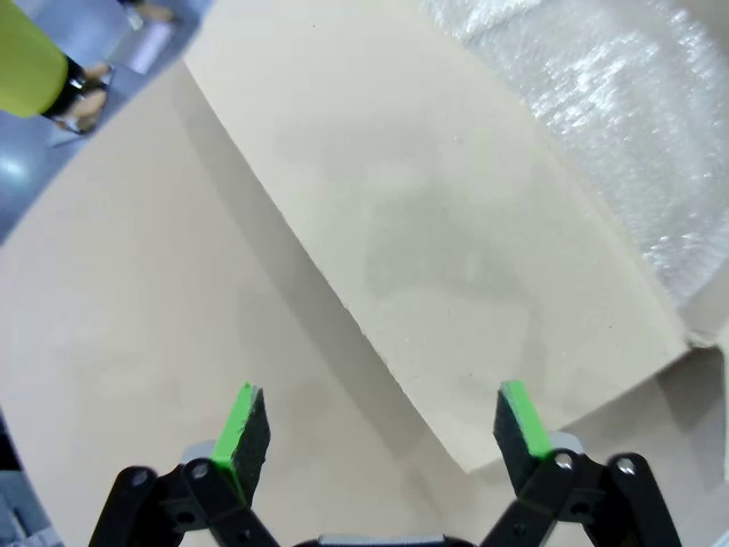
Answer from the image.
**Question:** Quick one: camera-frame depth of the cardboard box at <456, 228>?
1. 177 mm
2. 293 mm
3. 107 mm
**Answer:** 1

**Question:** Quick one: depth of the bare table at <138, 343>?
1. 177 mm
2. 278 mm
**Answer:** 2

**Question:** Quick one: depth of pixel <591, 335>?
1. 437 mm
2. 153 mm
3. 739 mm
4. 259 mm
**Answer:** 2

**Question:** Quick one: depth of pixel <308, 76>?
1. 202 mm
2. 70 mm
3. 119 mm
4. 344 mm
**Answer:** 1

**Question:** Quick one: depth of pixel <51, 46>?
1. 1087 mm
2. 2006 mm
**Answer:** 1

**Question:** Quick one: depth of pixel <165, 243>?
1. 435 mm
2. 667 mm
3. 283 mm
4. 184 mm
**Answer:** 3

